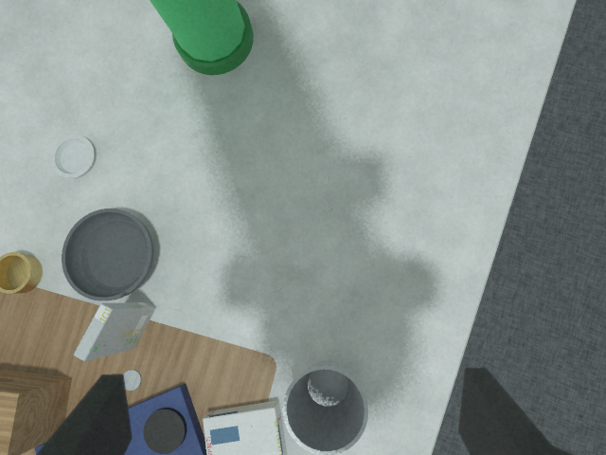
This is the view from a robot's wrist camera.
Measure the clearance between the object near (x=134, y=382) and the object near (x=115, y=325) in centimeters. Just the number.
2.0
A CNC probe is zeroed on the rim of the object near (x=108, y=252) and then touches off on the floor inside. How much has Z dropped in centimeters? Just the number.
2.4
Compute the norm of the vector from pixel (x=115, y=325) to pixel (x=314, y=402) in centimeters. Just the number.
20.3
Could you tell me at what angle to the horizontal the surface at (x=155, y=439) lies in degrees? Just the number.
0
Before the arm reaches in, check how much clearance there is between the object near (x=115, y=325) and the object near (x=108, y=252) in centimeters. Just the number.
1.1
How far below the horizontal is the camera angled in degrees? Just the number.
80
